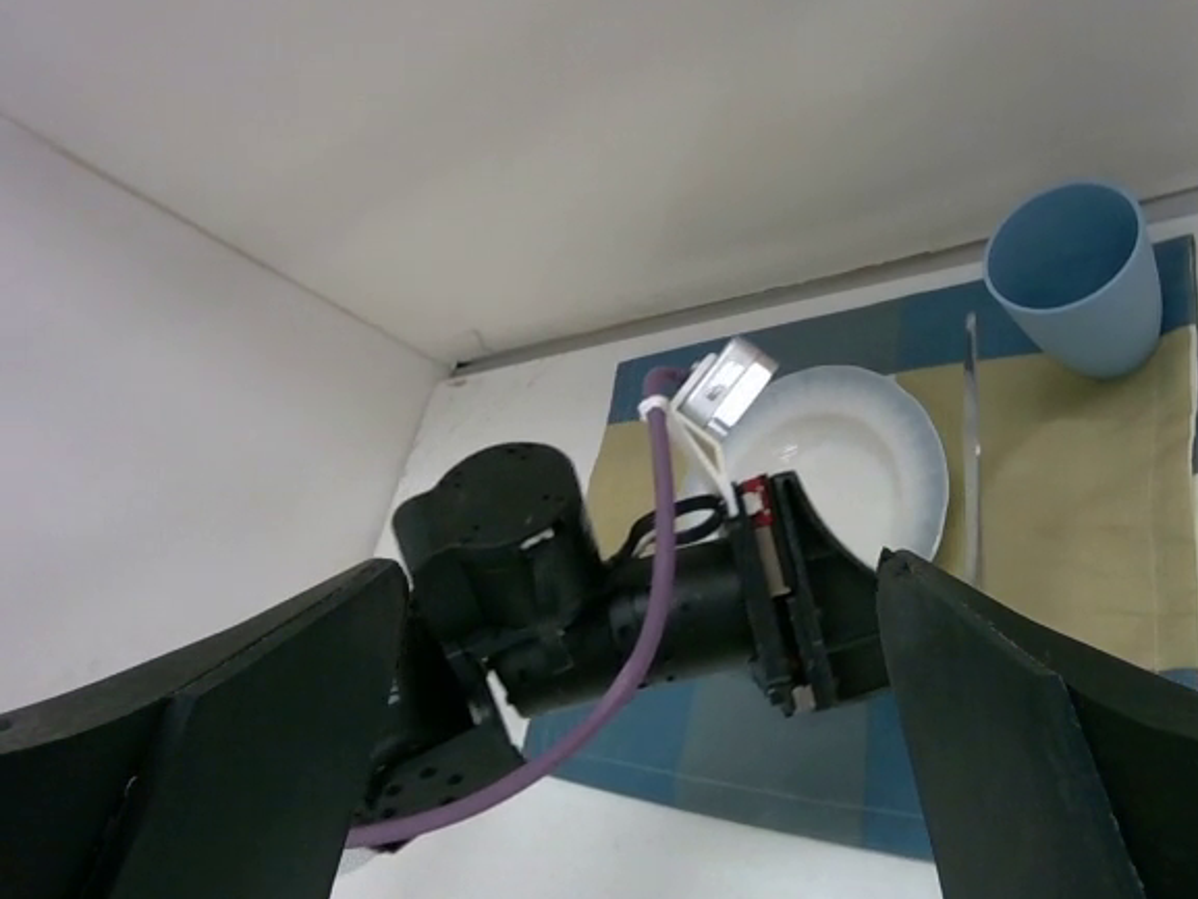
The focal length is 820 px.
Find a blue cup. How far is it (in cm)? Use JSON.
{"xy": [1068, 262], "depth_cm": 45.7}
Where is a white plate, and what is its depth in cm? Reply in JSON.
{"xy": [841, 426], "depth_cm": 55.7}
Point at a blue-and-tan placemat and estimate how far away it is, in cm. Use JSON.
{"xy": [1091, 464], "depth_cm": 45.9}
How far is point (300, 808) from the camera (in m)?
0.106
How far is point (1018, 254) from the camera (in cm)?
44.7
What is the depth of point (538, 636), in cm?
31.6
